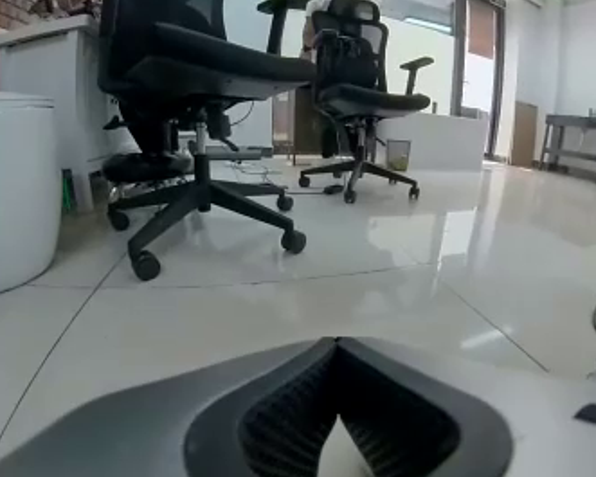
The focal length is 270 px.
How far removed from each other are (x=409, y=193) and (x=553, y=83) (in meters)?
4.167

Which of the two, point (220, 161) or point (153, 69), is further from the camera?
point (220, 161)

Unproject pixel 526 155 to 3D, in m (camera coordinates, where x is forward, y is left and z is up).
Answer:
(3.352, -3.664, 1.229)

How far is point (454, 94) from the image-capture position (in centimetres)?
318.6

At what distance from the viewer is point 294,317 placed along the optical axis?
1.679 ft

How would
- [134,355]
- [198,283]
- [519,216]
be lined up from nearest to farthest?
[134,355] < [198,283] < [519,216]

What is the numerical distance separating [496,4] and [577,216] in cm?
398.9

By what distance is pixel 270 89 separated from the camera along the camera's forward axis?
653 millimetres

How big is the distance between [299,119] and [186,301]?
1.909 meters

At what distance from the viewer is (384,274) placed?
2.152 feet

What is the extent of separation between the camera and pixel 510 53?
282.0 cm

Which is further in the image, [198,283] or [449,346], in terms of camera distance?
[198,283]

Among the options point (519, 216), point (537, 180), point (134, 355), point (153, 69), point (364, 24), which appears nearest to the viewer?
point (134, 355)

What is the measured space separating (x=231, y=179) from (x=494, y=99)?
422.3cm

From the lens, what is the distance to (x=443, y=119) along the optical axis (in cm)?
243.3

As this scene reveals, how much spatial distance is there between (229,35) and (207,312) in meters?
2.833

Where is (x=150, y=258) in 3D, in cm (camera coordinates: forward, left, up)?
(60.4, 34.0, -5.2)

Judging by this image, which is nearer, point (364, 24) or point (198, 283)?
point (198, 283)

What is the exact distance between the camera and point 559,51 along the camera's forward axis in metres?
2.449

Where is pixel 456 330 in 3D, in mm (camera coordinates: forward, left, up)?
(452, -287, -179)

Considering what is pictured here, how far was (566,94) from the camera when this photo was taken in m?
2.623

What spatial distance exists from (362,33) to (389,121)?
1.040 m

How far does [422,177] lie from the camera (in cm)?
207.0
